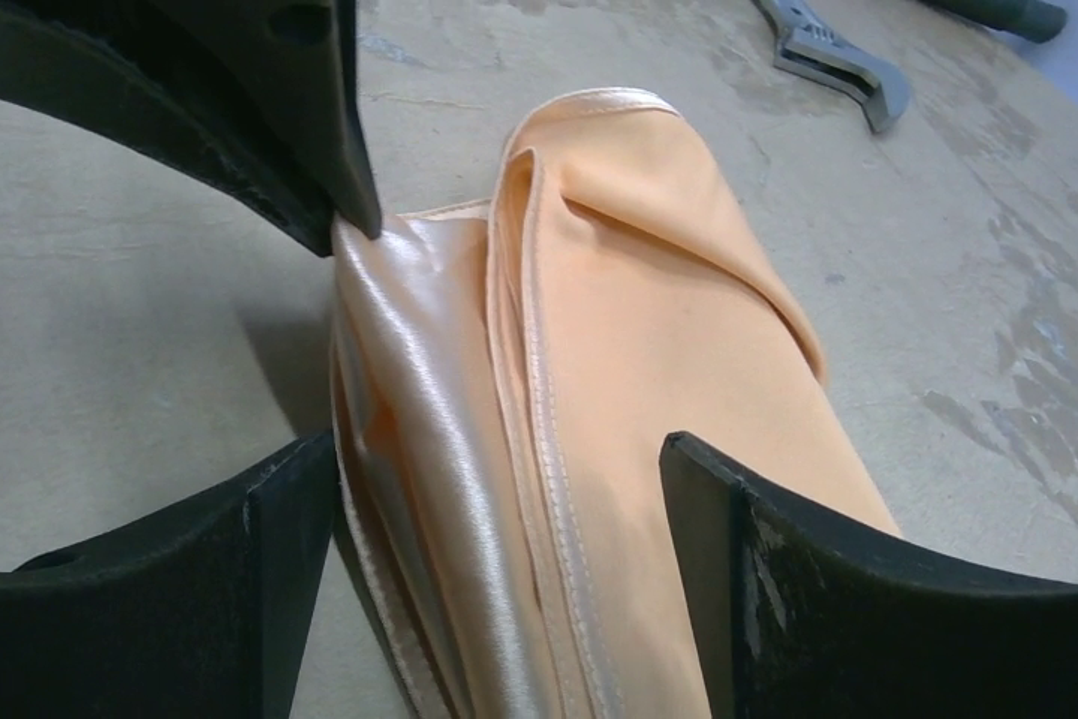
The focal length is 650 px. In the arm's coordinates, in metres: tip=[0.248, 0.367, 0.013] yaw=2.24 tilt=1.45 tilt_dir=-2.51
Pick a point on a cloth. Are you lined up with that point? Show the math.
Cloth: pixel (568, 321)
Going straight down, the gripper lands at: (496, 436)
Error right in the picture: about 0.019 m
Error up in the picture: about 0.035 m
Picture right, in the arm's axes = (cos(yaw), sin(yaw)) = (cos(2.24), sin(2.24)) = (-0.620, 0.784)
Picture up, in the arm's axes = (-sin(yaw), cos(yaw)) = (-0.784, -0.620)
Move = error right * picture right + error up * picture up = 0.019 * (-0.620, 0.784) + 0.035 * (-0.784, -0.620) = (-0.039, -0.007) m
New position = tip + move = (0.248, 0.367) + (-0.039, -0.007) = (0.209, 0.360) m
Distance to move = sqrt((-0.039)^2 + (-0.007)^2) = 0.040 m
Lined up (within 0.02 m)? 0.040 >= 0.02, so no
